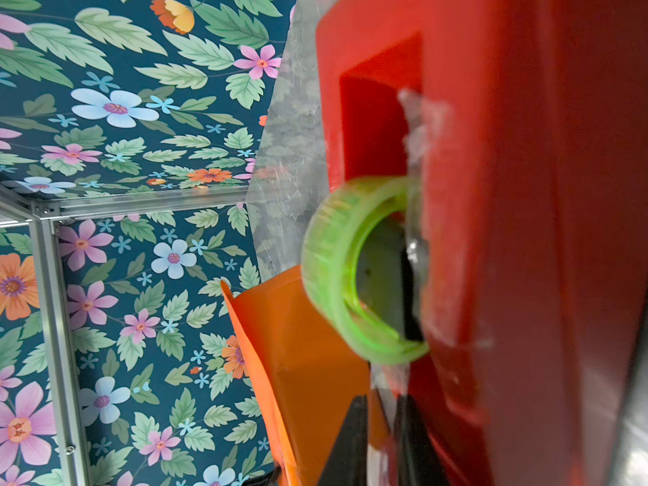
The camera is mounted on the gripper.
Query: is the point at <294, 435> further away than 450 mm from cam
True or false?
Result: false
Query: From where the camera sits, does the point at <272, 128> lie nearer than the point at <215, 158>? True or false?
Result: true
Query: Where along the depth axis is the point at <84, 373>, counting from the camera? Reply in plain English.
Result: The depth is 716 mm.
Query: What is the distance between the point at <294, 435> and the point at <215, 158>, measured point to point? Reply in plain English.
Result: Approximately 538 mm.
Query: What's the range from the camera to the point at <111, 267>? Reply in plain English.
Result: Close to 756 mm.
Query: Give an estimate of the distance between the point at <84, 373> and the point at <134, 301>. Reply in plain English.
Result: I get 151 mm.
